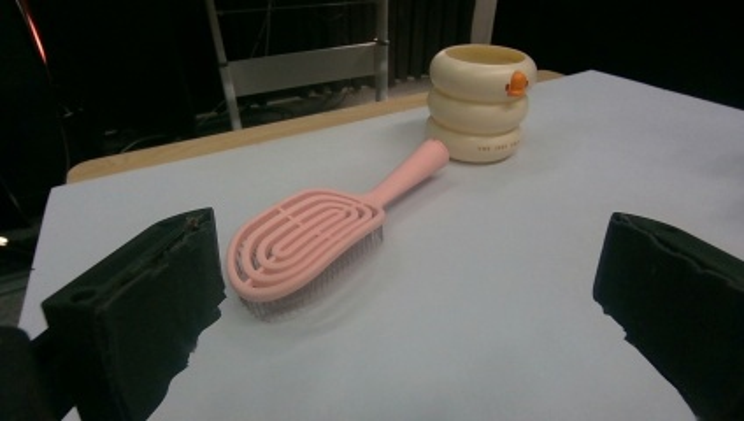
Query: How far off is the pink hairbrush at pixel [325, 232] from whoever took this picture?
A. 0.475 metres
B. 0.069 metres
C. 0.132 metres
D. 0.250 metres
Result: D
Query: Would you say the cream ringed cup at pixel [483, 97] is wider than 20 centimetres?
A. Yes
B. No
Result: B
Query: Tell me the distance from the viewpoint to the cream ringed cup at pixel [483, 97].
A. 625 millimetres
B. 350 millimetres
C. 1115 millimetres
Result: B
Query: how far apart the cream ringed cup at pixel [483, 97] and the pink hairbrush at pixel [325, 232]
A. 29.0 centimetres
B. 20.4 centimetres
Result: B
